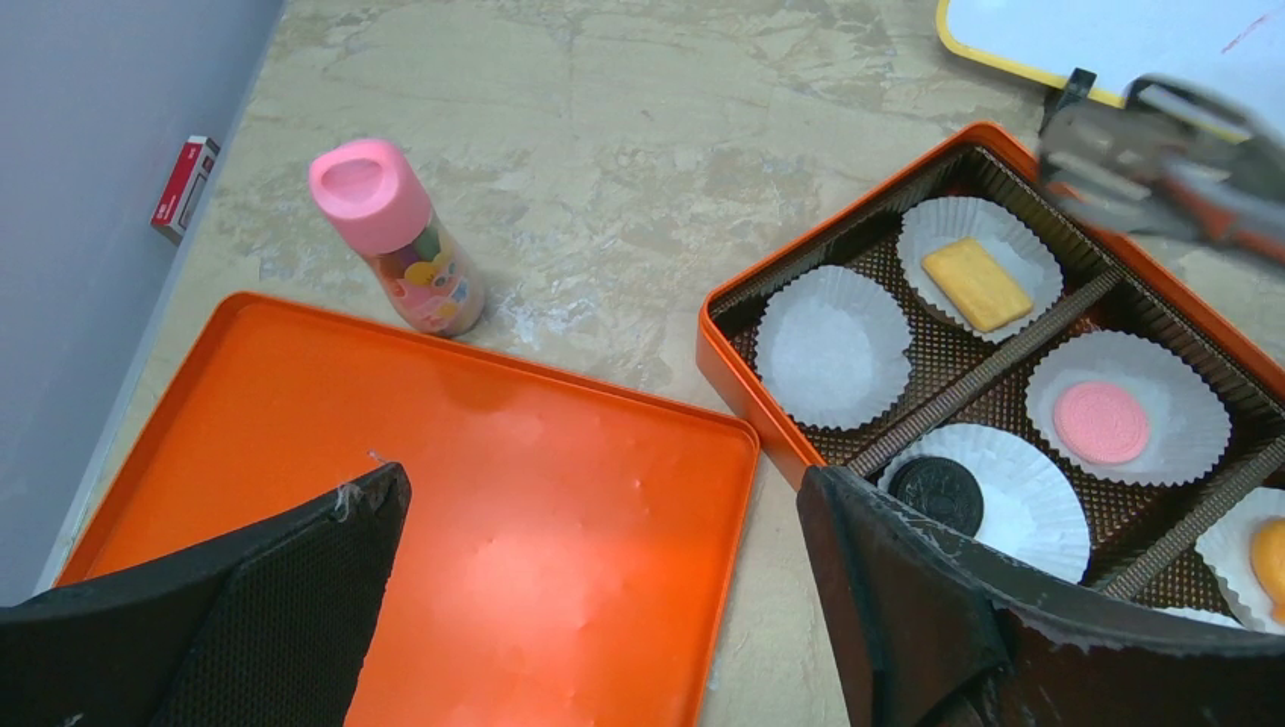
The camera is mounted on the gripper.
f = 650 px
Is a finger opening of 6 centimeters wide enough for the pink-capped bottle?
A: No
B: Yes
B
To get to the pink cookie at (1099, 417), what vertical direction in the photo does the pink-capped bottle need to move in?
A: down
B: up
A
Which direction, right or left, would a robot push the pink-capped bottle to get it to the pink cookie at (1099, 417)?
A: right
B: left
A
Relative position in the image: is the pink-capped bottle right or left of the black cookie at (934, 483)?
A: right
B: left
B
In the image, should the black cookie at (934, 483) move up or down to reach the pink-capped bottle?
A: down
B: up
B
